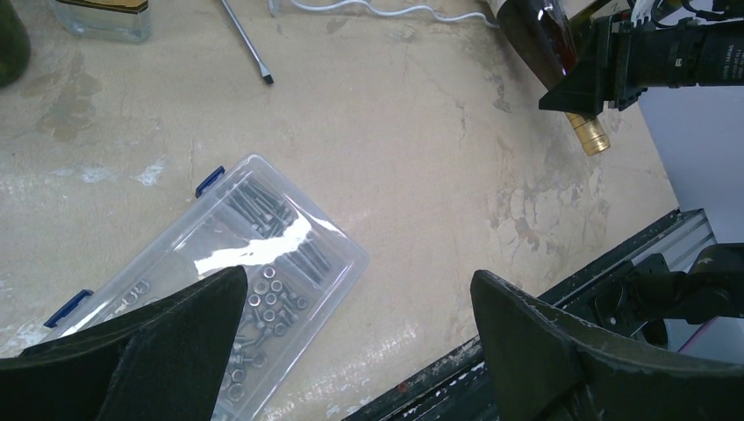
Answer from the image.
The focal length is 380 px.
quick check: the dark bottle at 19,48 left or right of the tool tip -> That's left.
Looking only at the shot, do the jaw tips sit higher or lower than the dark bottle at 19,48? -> In the shot, the jaw tips appear lower than the dark bottle at 19,48.
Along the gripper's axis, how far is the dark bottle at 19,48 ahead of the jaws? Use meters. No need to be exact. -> It's 0.18 meters.
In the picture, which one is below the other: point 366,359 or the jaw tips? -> Point 366,359 appears below the jaw tips in the picture.
